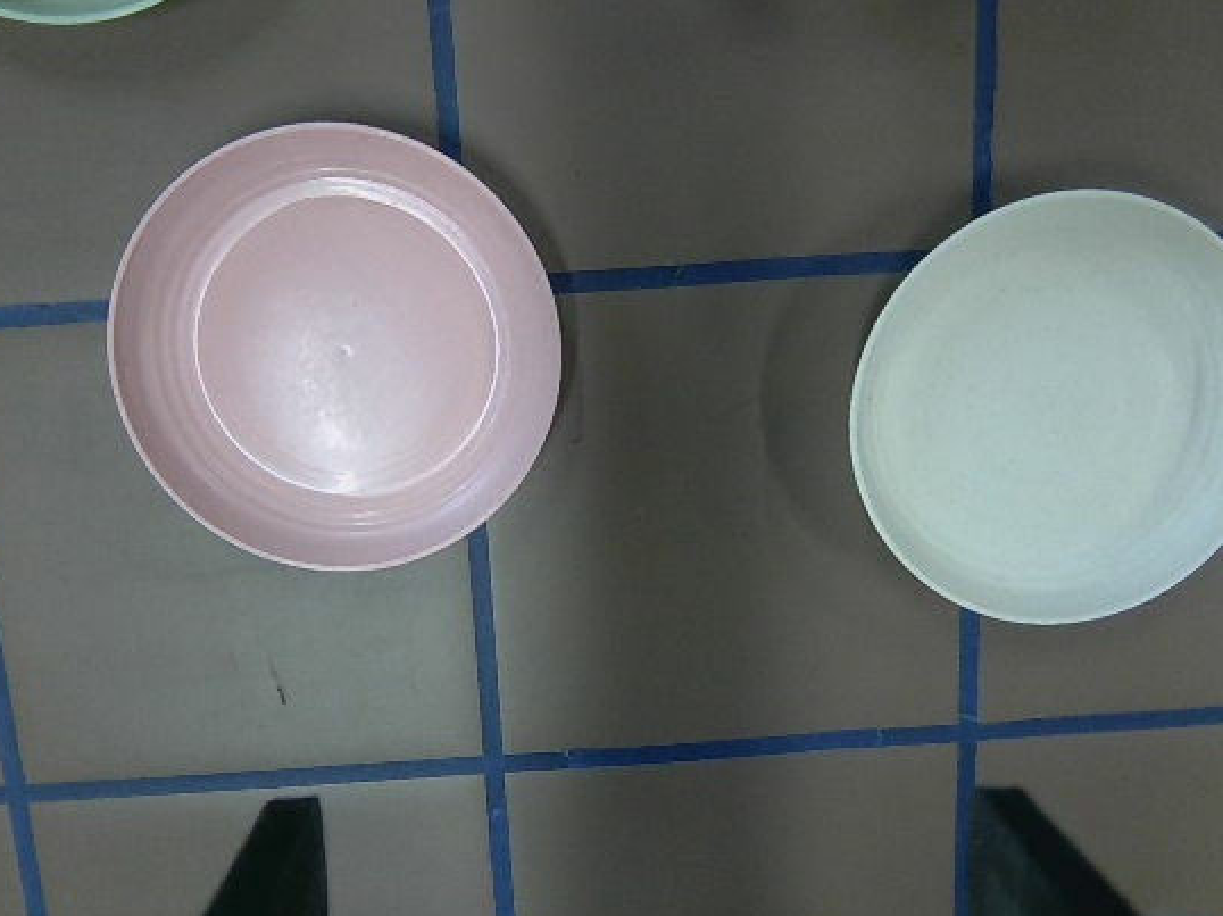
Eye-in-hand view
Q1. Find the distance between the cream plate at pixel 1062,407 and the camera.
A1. The depth is 50.4 cm.

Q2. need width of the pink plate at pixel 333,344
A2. I'd estimate 20.6 cm.

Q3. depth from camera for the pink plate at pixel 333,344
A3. Its depth is about 49.7 cm.

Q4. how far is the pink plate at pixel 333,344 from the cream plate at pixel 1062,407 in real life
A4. I get 34.6 cm.

